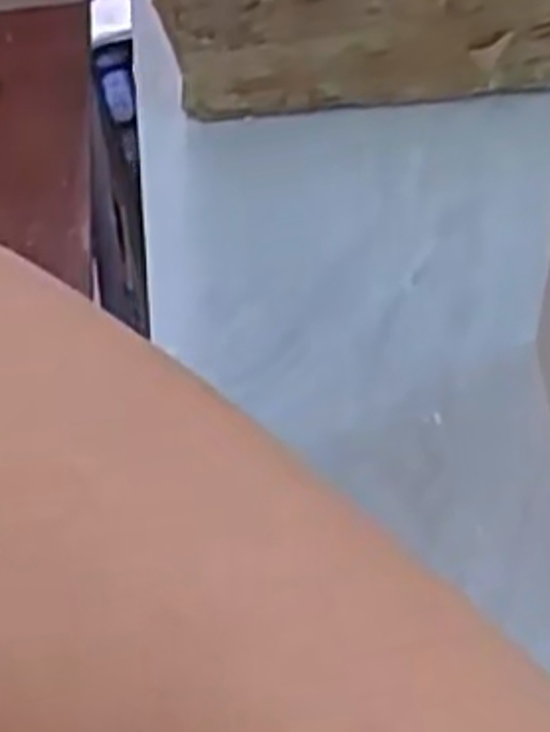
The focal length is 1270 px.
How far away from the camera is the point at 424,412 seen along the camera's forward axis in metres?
0.41

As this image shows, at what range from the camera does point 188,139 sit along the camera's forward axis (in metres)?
0.47

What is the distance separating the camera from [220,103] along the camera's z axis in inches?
18.04

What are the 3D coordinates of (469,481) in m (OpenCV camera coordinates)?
(0.061, 0.036, 0.399)

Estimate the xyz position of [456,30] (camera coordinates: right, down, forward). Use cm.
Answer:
(6.1, -11.3, 42.3)

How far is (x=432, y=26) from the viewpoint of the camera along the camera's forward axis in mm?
421

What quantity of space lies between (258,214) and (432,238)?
0.06 meters

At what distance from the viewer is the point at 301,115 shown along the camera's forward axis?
0.46 metres

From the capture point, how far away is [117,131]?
1.14 m

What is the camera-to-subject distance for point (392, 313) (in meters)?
0.42

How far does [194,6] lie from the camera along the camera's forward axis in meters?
0.41

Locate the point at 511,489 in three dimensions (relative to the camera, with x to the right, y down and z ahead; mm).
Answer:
(73, 38, 392)

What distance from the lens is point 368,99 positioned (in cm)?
45.9

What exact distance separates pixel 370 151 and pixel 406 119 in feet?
0.07
